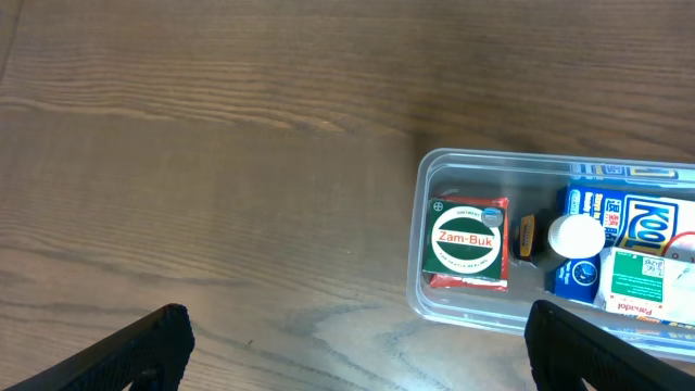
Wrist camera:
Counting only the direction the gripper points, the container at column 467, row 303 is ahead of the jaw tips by 19.6 centimeters.
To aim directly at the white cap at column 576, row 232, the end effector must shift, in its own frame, down.
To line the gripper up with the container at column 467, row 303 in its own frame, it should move 11.6 centimeters right and 17.7 centimeters down.
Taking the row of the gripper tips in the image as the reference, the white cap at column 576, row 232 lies above it.
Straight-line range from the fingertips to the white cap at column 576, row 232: 22.2 centimeters.
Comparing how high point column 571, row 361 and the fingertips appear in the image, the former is lower.
